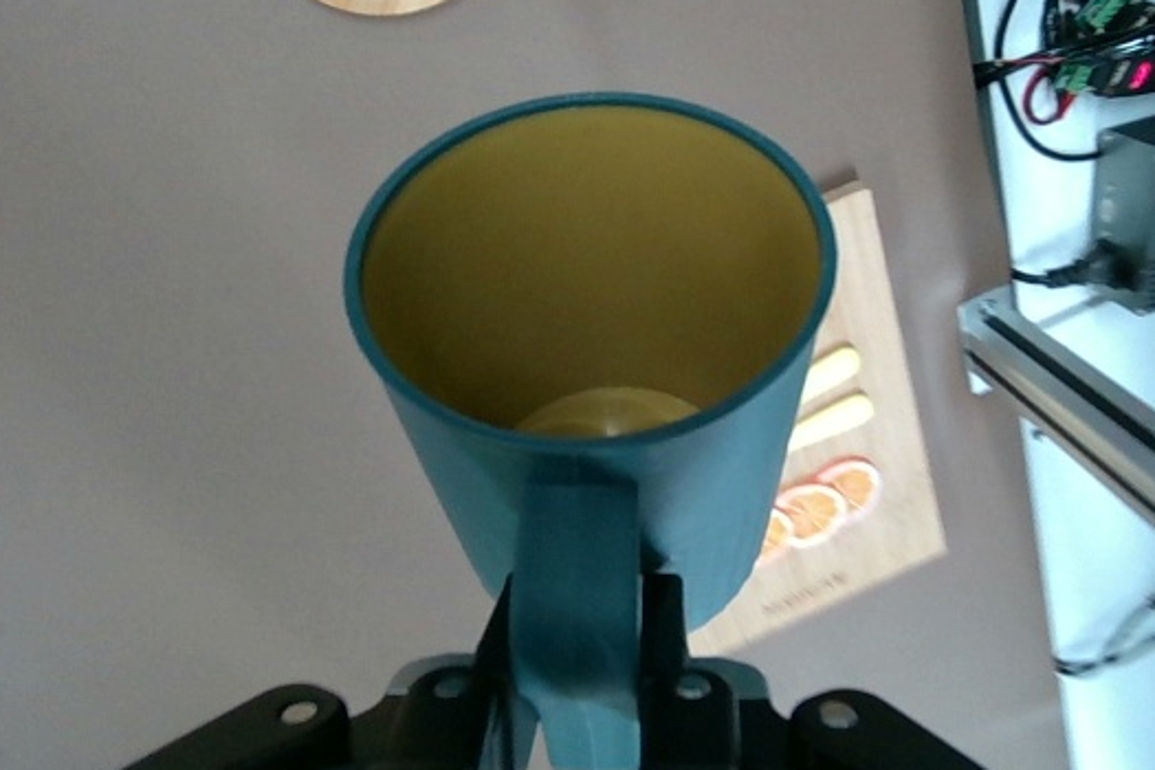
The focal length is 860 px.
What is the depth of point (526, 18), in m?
0.437
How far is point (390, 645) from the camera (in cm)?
60.3
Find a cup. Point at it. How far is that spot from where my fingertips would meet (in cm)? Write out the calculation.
Where the fingertips would meet: pixel (591, 655), depth ~ 16.4 cm
Cup: pixel (590, 278), depth ~ 20.0 cm
Forward = object depth - fingertip depth = 20.0 - 16.4 = 3.6 cm
Right of the fingertips ~ -0.2 cm
Down from the fingertips ~ -7.5 cm
Distance = sqrt(forward**2 + right**2 + down**2) = sqrt(3.6**2 + (-0.2)**2 + (-7.5)**2) = 8.3 cm
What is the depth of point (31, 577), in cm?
50.9
